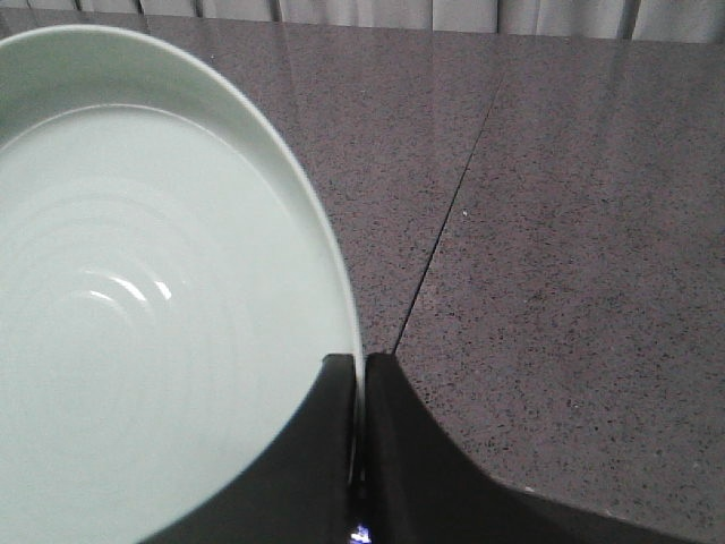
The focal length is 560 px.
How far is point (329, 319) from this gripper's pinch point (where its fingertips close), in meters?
0.030

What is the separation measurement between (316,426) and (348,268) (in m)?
0.357

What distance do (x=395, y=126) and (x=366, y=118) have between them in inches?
1.54

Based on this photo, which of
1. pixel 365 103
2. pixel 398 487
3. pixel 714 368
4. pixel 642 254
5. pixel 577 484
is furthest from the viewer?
pixel 365 103

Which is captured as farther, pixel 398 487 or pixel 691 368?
pixel 691 368

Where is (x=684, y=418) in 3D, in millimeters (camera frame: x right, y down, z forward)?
(190, 96, 324)

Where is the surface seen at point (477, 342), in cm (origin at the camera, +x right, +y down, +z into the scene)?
(8.2, 6.1, 37.8)

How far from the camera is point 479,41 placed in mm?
764

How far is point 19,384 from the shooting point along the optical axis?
15.9 centimetres

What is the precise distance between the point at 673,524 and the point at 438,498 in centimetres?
28.3

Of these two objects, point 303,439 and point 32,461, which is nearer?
point 303,439

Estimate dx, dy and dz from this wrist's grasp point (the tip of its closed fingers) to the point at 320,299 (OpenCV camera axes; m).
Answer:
(-0.009, -0.017, 0.028)

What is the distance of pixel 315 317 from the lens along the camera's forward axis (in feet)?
0.484

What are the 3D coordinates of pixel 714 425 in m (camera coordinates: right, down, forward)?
(0.204, 0.099, 0.319)

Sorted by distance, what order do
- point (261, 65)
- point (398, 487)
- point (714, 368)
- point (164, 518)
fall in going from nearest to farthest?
point (398, 487) < point (164, 518) < point (714, 368) < point (261, 65)

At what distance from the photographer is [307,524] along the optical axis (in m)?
0.061

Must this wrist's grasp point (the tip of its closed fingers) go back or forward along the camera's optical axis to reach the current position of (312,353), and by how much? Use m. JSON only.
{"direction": "forward", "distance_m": 0.026}

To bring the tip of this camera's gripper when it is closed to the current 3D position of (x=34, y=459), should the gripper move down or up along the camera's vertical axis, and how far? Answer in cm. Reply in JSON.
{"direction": "down", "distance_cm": 2.7}

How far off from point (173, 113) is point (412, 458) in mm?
121

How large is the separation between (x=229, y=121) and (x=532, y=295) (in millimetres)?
309

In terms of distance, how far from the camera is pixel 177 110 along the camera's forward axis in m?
0.158

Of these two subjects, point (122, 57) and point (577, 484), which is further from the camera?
point (577, 484)

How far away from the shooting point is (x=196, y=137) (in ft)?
0.520

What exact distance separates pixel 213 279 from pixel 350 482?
0.080m

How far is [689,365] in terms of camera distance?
0.350 m

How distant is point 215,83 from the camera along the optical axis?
5.54 inches

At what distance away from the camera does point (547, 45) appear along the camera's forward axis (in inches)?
29.10
